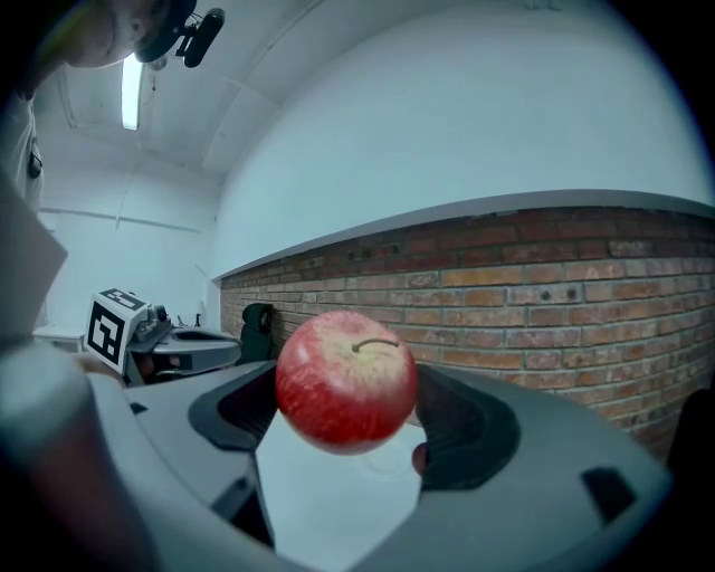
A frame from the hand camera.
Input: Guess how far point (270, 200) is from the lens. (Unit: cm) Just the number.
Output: 87.4
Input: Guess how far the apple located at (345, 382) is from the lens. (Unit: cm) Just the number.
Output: 6.0
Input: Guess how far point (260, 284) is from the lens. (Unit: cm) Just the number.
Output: 116.1
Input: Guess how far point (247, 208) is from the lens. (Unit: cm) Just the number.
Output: 111.2
